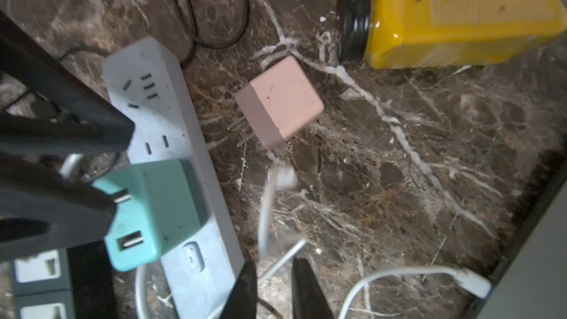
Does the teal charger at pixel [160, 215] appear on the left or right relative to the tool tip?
Left.
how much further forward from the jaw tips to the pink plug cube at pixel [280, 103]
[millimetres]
Around 72 mm.
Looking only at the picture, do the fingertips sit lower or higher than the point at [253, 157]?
Lower.
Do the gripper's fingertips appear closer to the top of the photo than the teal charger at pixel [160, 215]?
No.
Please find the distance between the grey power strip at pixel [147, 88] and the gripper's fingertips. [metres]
Around 0.130 m.
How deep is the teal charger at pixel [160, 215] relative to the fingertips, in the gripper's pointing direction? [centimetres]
Around 1.2 cm.
